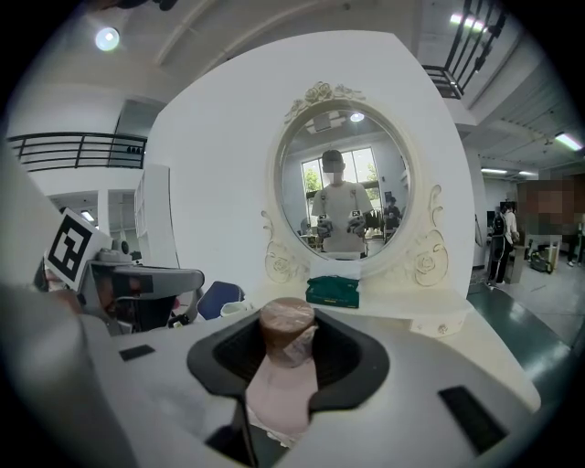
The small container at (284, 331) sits 2.8 in from the camera.
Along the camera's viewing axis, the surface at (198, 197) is 30.8 in out.
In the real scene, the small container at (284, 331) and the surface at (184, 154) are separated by 55.5 in, point to point.
